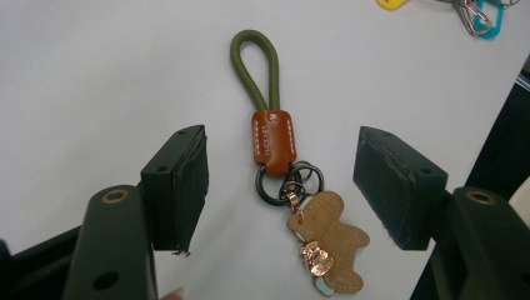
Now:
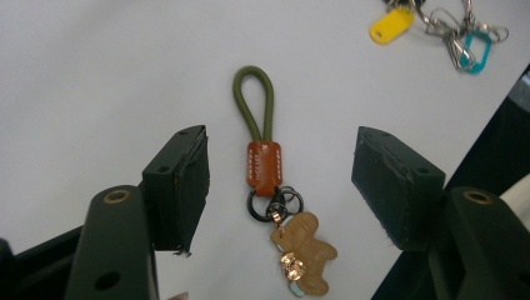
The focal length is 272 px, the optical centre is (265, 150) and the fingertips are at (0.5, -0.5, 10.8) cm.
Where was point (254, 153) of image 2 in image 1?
[260, 125]
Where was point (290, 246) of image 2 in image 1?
[312, 234]
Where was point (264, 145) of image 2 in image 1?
[272, 114]
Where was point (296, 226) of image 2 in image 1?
[318, 209]
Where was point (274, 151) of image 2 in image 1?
[284, 122]
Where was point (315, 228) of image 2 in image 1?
[340, 209]
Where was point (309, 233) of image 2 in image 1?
[333, 216]
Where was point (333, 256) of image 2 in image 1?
[364, 243]
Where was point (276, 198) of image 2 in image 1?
[291, 176]
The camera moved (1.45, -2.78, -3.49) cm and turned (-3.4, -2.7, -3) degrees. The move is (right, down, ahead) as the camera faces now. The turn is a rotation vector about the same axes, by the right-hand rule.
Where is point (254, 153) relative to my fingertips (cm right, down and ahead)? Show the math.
In image 1: (260, 125)
Lens distortion: small
Without the rotation = (260, 125) rotated by (3.4, 2.7, 3) degrees = (275, 109)
Parallax in y = 109 - 153 = -44 px
Pixels from centre = 109 - 150 = -41 px
Depth = (focal length × move down - pixels from centre × move ahead) / parallax = (272 × (-2.78) - (-41) × (-3.49)) / (-44) = (-756.16 - 143.09) / (-44) = -899.25 / (-44) = 20.4 cm
Right of the camera = (x - centre x) × depth / focal length = (254 - 265) × 20.4 / 272 = -0.8 cm
Down from the camera = (y - centre y) × depth / focal length = (153 - 150) × 20.4 / 272 = 0.2 cm
Offset = (right, down, depth) - fingertips = (-0.8, 0.2, 20.4) - (0.5, -0.5, 10.8) = (-1.3, 0.7, 9.6) cm
Between the fingers? no
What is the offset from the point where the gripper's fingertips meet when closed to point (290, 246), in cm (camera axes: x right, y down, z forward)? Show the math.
In image 1: (312, 234)
Lens distortion: small
Without the rotation = (312, 234) rotated by (3.4, 2.7, 3) degrees = (320, 220)
Parallax in x = 320 - 290 = 30 px
Pixels from centre = 320 - 265 = 55 px
Depth = (focal length × move right - pixels from centre × move ahead) / parallax = (272 × 1.45 - 55 × (-3.49)) / 30 = (394.4 - (-191.95)) / 30 = 586.35 / 30 = 19.5 cm
Right of the camera = (x - centre x) × depth / focal length = (290 - 265) × 19.5 / 272 = 1.8 cm
Down from the camera = (y - centre y) × depth / focal length = (246 - 150) × 19.5 / 272 = 6.9 cm
Offset = (right, down, depth) - fingertips = (1.8, 6.9, 19.5) - (0.5, -0.5, 10.8) = (1.3, 7.4, 8.7) cm
Between the fingers? no
